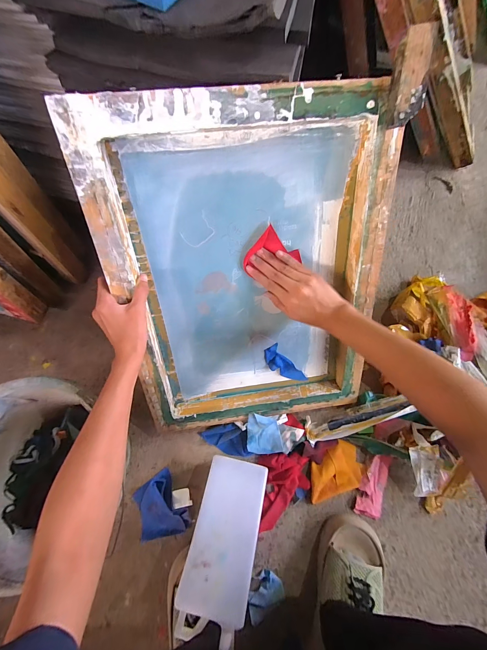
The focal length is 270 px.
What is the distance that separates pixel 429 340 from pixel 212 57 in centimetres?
56.6

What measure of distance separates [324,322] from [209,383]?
236 millimetres

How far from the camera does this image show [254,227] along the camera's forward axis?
0.38 m

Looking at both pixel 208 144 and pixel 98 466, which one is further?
pixel 208 144

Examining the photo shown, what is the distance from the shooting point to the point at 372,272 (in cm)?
39.9

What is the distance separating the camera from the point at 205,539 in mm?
403

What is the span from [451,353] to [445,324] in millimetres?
66

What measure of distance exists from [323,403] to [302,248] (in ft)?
0.95

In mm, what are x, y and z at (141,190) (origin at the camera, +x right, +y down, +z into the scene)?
(-126, -165, 337)

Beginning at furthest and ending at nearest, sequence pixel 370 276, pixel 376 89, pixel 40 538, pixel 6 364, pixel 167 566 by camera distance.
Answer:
pixel 6 364, pixel 167 566, pixel 370 276, pixel 376 89, pixel 40 538

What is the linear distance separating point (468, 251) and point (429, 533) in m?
0.60

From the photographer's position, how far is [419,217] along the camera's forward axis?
677 mm

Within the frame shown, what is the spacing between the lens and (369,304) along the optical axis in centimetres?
42.2

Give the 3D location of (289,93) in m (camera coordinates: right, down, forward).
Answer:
(0.048, -0.241, 0.287)

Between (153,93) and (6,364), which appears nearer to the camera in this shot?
(153,93)

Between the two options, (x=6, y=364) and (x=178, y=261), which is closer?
(x=178, y=261)

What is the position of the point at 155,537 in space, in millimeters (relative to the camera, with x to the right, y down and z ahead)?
(-153, 368, 475)

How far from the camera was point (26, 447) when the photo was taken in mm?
469

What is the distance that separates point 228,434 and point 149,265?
0.33m

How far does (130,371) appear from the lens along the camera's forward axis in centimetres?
34.9

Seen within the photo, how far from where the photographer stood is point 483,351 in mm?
497

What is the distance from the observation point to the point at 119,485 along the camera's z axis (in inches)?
11.87

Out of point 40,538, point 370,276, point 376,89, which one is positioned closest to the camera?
point 40,538
